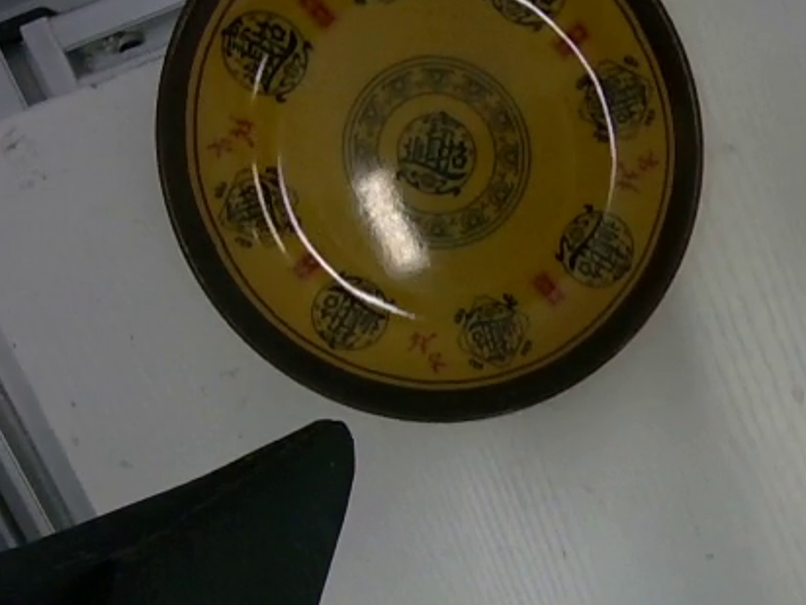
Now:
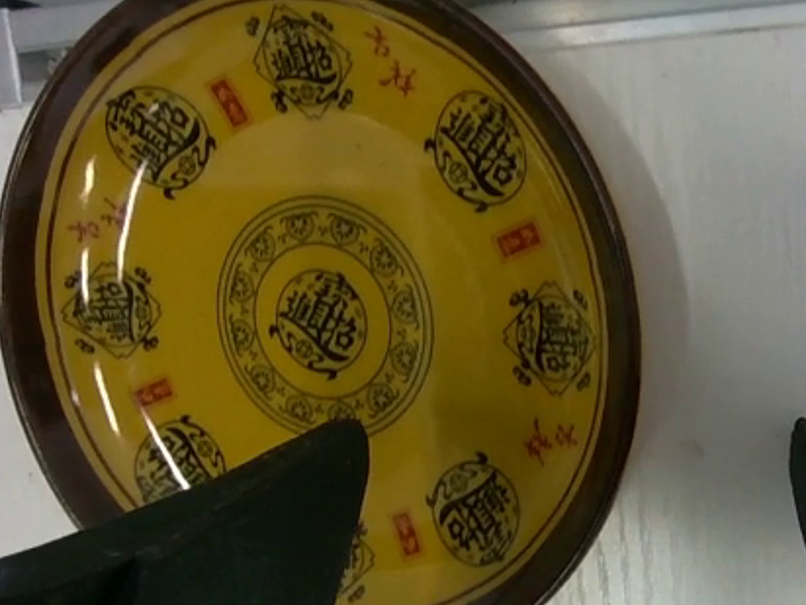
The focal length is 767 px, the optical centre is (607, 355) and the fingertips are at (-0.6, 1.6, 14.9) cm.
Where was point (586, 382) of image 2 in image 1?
[652, 117]
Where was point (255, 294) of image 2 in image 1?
[376, 153]
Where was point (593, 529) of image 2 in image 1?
[691, 217]
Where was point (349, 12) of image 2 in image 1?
out of view
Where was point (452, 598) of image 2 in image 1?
[600, 314]
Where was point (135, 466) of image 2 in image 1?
[314, 325]
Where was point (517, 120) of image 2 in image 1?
out of view
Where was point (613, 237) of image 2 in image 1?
[652, 2]
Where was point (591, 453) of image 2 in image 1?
[673, 163]
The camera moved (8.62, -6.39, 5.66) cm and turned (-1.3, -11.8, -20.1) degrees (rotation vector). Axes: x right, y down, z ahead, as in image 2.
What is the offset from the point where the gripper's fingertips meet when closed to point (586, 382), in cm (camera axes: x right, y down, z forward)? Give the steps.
In image 1: (652, 117)
Lens distortion: small
With the camera's turn undone = (652, 117) rotated by (1.3, 11.8, 20.1) degrees = (900, 147)
Disparity in x = 900 − 586 = 314 px
Pixels from centre = 900 − 607 = 293 px
Depth = (focal length × move right − pixels from centre × move ahead) / disparity = (767 × 8.62 − 293 × 5.66) / 314 = (6611.54 − 1658.38) / 314 = 4953.16 / 314 = 15.8 cm
Right of the camera = (x − centre x) × depth / focal length = (586 − 607) × 15.8 / 767 = -0.4 cm
Down from the camera = (y − centre y) × depth / focal length = (382 − 355) × 15.8 / 767 = 0.6 cm
Offset = (right, down, depth) − fingertips = (-0.4, 0.6, 15.8) − (-0.6, 1.6, 14.9) = (0.2, -1.0, 0.9) cm
Between the fingers? maybe
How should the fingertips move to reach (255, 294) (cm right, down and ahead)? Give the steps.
In image 1: (376, 153)
Lens distortion: small
With the camera's turn undone = (376, 153) rotated by (1.3, 11.8, 20.1) degrees = (620, 102)
Disparity in x = 620 − 255 = 365 px
Pixels from centre = 620 − 607 = 13 px
Depth = (focal length × move right − pixels from centre × move ahead) / disparity = (767 × 8.62 − 13 × 5.66) / 365 = (6611.54 − 73.58) / 365 = 6537.96 / 365 = 17.9 cm
Right of the camera = (x − centre x) × depth / focal length = (255 − 607) × 17.9 / 767 = -8.2 cm
Down from the camera = (y − centre y) × depth / focal length = (294 − 355) × 17.9 / 767 = -1.4 cm
Offset = (right, down, depth) − fingertips = (-8.2, -1.4, 17.9) − (-0.6, 1.6, 14.9) = (-7.6, -3.0, 3.0) cm
Between the fingers? no
